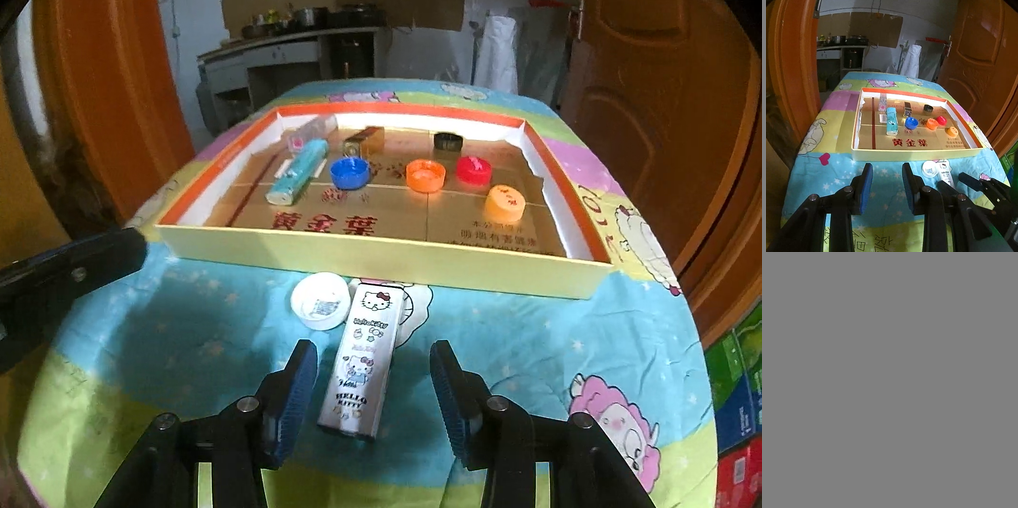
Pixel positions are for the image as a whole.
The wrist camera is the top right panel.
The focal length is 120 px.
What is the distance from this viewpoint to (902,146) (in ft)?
0.761

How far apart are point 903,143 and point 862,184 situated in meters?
0.167

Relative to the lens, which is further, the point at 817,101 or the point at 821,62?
the point at 821,62

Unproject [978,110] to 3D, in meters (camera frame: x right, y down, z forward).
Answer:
(0.567, -0.117, 0.631)

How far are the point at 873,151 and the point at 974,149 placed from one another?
0.735ft

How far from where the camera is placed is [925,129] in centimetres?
28.1

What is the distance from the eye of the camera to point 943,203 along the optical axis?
2.27 inches

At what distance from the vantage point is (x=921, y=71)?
168.6 cm

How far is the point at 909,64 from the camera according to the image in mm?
1394

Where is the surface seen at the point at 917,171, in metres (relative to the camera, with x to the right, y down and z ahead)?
(0.046, 0.079, 0.195)

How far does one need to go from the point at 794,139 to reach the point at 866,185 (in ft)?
0.651

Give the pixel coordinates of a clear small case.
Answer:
[882, 100]

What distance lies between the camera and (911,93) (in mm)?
371

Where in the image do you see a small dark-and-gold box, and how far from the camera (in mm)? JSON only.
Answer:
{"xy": [907, 110], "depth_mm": 288}

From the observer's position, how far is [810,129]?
0.710 ft

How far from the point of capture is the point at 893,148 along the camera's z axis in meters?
0.225

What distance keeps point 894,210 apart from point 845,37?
1.988 metres

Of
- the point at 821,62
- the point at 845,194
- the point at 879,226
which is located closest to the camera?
the point at 845,194

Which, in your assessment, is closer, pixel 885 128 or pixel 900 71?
pixel 885 128
